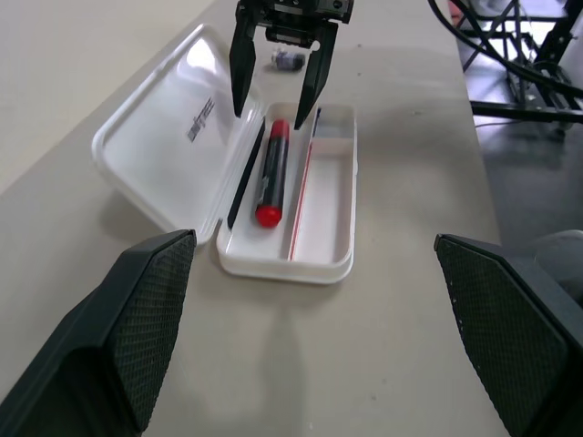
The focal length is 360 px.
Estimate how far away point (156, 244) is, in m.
0.083
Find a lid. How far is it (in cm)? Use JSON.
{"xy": [173, 149], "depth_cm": 25.0}
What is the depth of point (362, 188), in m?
0.285
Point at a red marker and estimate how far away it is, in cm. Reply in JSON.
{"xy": [270, 204], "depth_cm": 25.9}
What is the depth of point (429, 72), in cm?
42.4
